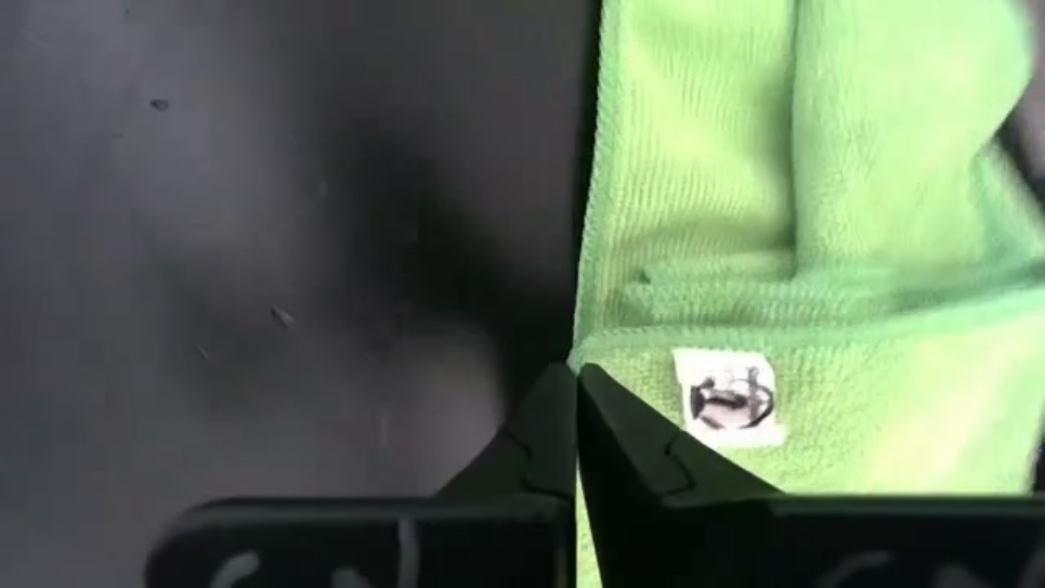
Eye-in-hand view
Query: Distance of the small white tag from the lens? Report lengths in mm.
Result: approximately 122 mm
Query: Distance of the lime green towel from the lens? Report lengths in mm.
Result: approximately 124 mm
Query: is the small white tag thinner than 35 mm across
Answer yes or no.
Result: yes
